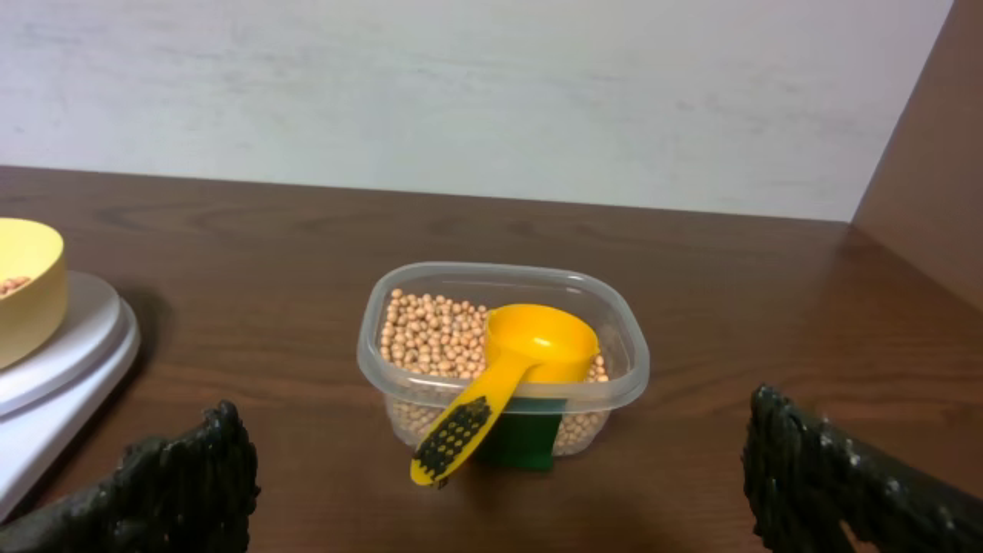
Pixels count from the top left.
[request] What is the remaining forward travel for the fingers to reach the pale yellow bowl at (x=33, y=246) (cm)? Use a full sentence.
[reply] Projected onto the approach axis, the distance from the fingertips to the pale yellow bowl at (x=33, y=246) comes to 20.1 cm.
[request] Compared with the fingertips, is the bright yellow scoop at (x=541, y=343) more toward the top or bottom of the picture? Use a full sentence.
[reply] The bright yellow scoop at (x=541, y=343) is closer to the top edge than the fingertips.
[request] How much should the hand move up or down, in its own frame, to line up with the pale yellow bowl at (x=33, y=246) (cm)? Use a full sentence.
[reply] For the arm to point straight at the pale yellow bowl at (x=33, y=246), its up/down shift in the tool frame is 3.6 cm down.
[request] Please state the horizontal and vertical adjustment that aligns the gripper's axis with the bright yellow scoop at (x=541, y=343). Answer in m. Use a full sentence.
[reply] To center the bright yellow scoop at (x=541, y=343) on the tool axis, the gripper moves 0.031 m to the right and 0.088 m down.
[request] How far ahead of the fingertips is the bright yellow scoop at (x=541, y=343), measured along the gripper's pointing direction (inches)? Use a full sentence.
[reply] To be level with the bright yellow scoop at (x=541, y=343), the gripper must still advance 7.1 in.
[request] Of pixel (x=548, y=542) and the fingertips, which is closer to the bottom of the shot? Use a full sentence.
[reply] Pixel (x=548, y=542) is closer to the bottom edge than the fingertips.
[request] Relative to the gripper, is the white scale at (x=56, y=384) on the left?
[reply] Yes
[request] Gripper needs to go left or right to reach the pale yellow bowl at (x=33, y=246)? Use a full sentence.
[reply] To reach the pale yellow bowl at (x=33, y=246), the hand has to go left.
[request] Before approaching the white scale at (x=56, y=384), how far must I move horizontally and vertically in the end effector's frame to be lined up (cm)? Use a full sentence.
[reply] Aligning the claw with the white scale at (x=56, y=384) in the gripper's frame takes 23.5 cm to the left and 9.5 cm down.
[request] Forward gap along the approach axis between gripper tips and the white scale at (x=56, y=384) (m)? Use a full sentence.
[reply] Depth-wise, along the approach, the white scale at (x=56, y=384) lies in front of the fingers by 0.145 m.
